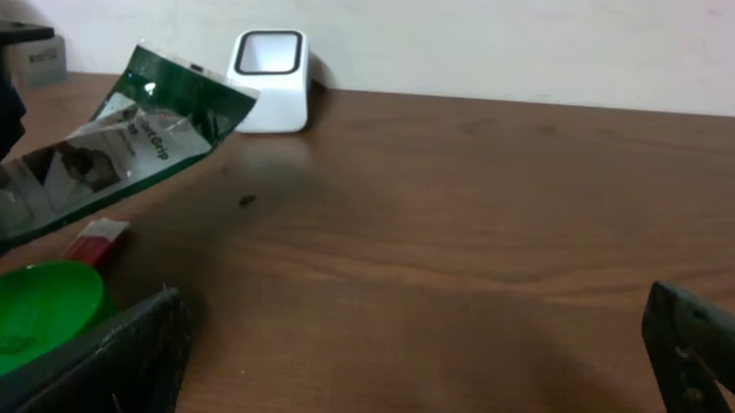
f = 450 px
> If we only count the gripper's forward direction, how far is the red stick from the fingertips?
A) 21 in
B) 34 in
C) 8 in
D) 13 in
C)
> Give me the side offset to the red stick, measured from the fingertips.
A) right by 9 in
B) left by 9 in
B)
